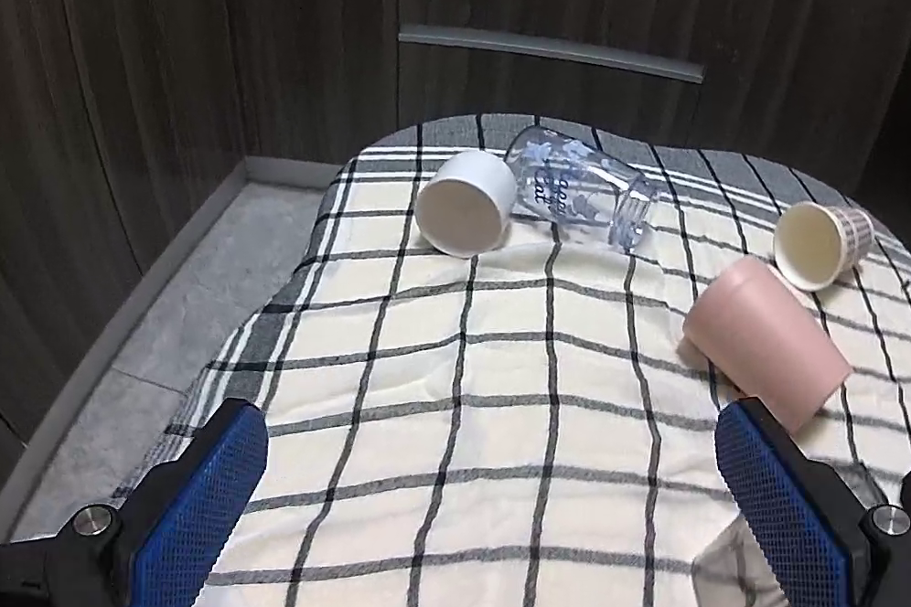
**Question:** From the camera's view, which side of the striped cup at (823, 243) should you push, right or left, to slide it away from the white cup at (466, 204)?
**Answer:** left

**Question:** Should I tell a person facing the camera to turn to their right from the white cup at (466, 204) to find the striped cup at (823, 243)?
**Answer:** no

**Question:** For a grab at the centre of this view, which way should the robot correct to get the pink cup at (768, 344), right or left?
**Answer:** right

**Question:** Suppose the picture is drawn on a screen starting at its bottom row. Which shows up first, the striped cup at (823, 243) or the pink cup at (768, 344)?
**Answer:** the pink cup

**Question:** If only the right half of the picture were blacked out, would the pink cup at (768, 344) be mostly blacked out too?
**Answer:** yes

